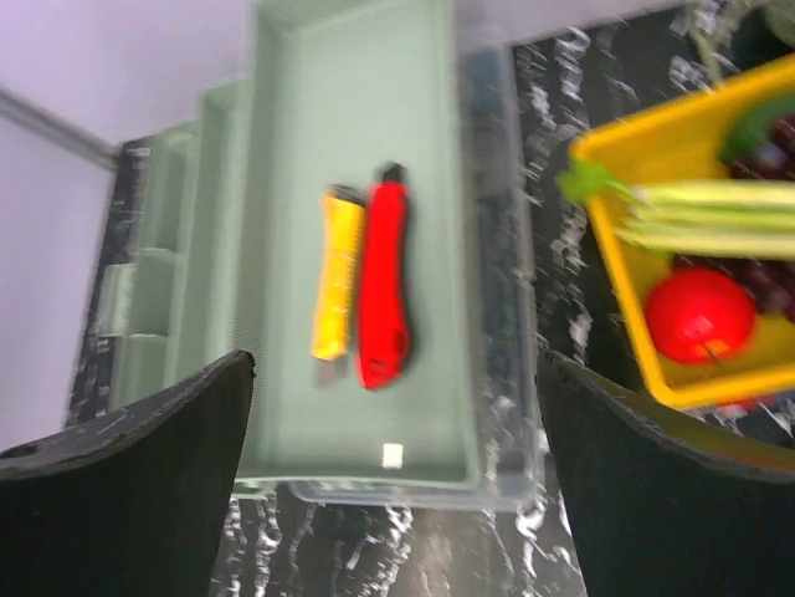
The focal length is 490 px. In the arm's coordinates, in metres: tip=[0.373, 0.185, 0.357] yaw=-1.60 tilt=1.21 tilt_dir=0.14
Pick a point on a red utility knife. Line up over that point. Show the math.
Red utility knife: at (385, 342)
Going straight down, the gripper lands at: (551, 424)
Error right in the image ≈ -0.067 m
Error up in the image ≈ 0.042 m
Image right, in the arm's axes = (cos(yaw), sin(yaw)) = (cos(-1.60), sin(-1.60)) = (-0.029, -1.000)
Image up, in the arm's axes = (-sin(yaw), cos(yaw)) = (1.000, -0.029)
Move = error right × image right + error up × image up = -0.067 × (-0.029, -1.000) + 0.042 × (1.000, -0.029) = (0.044, 0.066) m
Goal = tip + move = (0.373, 0.185) + (0.044, 0.066) = (0.417, 0.251) m
Length of the move = √(0.044² + 0.066²) = 0.079 m
Lined up to begin with (within 0.02 m)? 0.079 ≥ 0.02, so no
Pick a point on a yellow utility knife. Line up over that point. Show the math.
Yellow utility knife: at (343, 204)
Going straight down, the gripper lands at: (551, 424)
Error right in the image ≈ -0.103 m
Error up in the image ≈ 0.147 m
Image right, in the arm's axes = (cos(yaw), sin(yaw)) = (cos(-1.60), sin(-1.60)) = (-0.029, -1.000)
Image up, in the arm's axes = (-sin(yaw), cos(yaw)) = (1.000, -0.029)
Move = error right × image right + error up × image up = -0.103 × (-0.029, -1.000) + 0.147 × (1.000, -0.029) = (0.150, 0.099) m
Goal = tip + move = (0.373, 0.185) + (0.150, 0.099) = (0.523, 0.284) m
Length of the move = √(0.150² + 0.099²) = 0.180 m
Lined up to begin with (within 0.02 m)? 0.180 ≥ 0.02, so no
